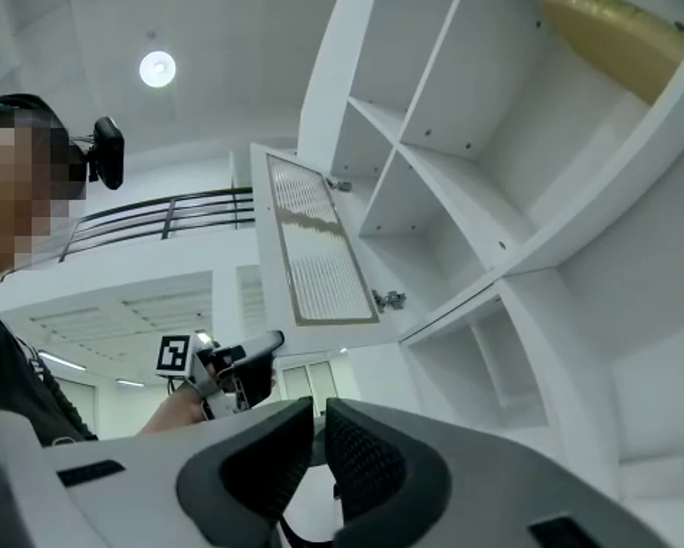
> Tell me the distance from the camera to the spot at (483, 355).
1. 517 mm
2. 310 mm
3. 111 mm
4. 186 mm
1
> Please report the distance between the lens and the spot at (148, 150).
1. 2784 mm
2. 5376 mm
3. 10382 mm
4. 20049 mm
1
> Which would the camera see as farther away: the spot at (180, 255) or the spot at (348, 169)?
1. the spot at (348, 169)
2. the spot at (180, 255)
2
